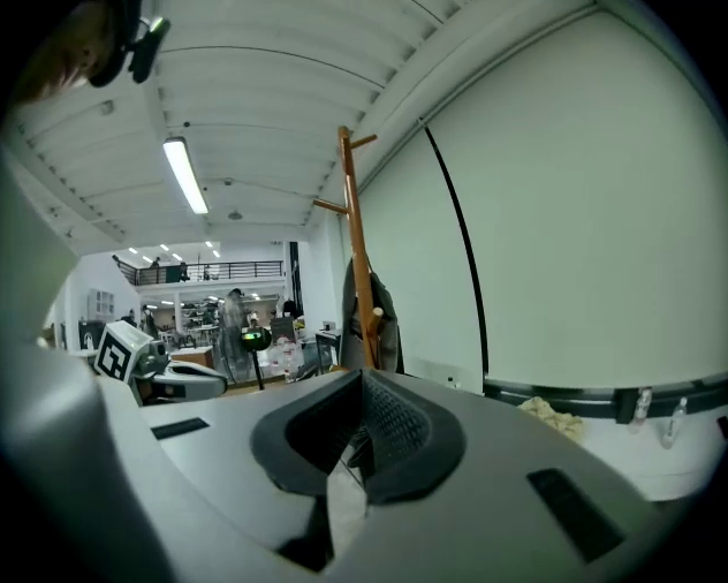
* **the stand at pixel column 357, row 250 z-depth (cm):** 39.1
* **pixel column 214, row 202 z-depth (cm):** 181.8
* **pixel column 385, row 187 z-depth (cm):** 147.1
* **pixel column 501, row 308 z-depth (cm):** 75.3
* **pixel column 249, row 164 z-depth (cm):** 144.6
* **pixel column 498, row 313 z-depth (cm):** 77.0
